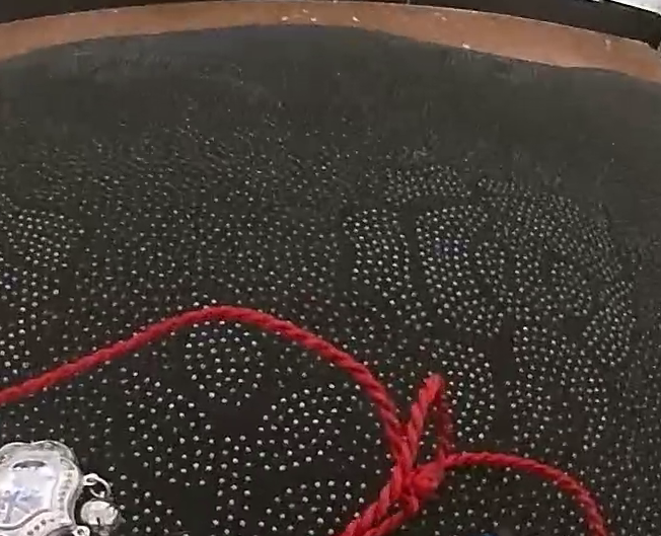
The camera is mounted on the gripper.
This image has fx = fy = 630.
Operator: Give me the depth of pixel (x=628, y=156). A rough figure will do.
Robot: 9 inches.
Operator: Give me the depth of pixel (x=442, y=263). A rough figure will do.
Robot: 7 inches.
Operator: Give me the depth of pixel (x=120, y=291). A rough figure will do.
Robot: 6 inches.
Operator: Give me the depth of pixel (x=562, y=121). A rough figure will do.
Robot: 10 inches.
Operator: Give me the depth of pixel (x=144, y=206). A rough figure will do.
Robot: 7 inches.
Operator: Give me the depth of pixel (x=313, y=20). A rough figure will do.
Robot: 51 inches.
